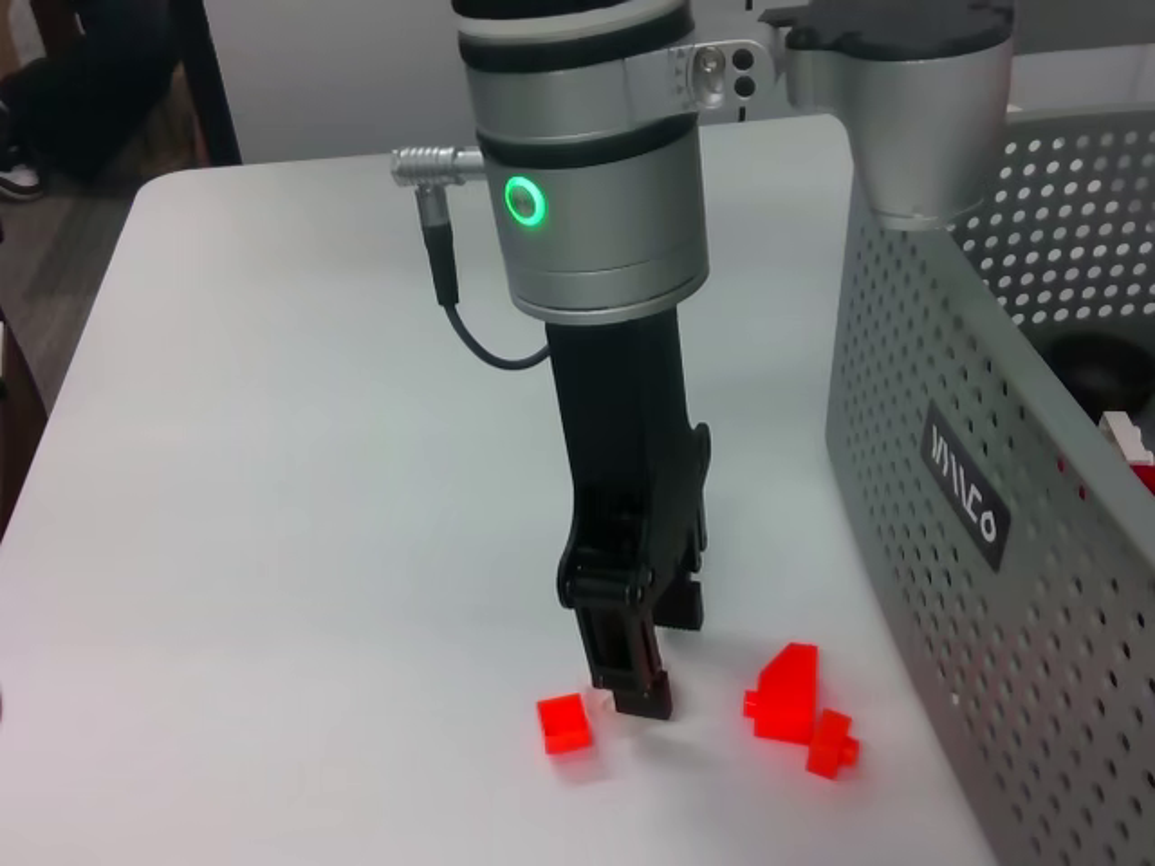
Find the depth of the small red block located at (567,731). (in centimeters) Answer in a sentence.
The estimated depth of the small red block located at (567,731) from the camera is 36.5 centimetres.
Edge to edge, how wide is the small red block located at (567,731)? (in centimeters) Answer in a sentence.
For the small red block located at (567,731), the width is 1.5 centimetres.
